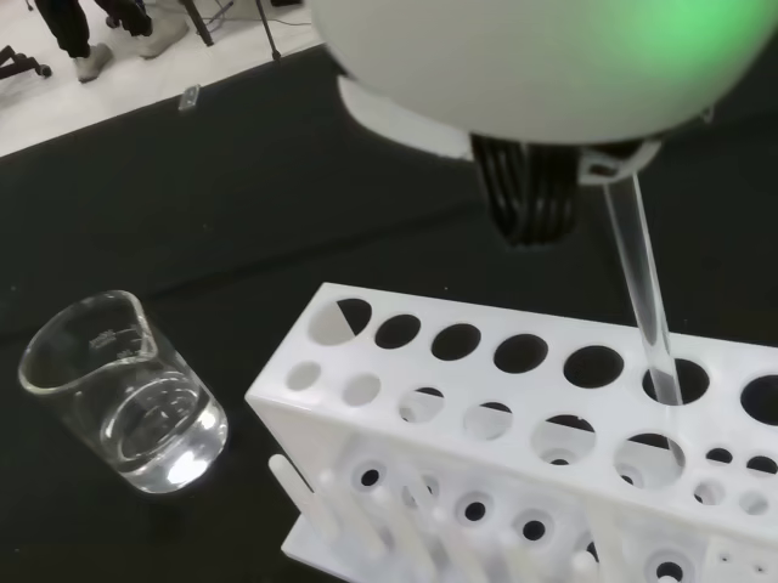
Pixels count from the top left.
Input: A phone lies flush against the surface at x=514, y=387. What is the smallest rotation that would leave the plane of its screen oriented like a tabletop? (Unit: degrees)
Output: 1 deg
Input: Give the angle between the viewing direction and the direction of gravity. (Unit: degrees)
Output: 49 deg
